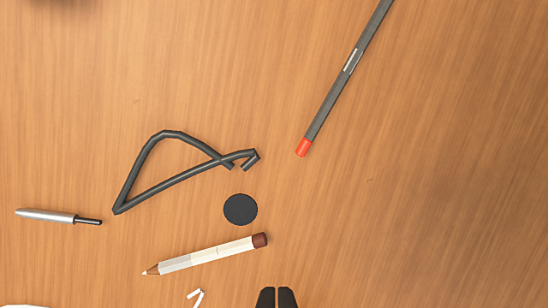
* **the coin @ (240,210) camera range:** 230 mm
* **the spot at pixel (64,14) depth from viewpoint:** 194 mm
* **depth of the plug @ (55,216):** 223 mm
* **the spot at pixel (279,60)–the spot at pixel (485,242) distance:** 205 mm
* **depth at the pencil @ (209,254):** 230 mm
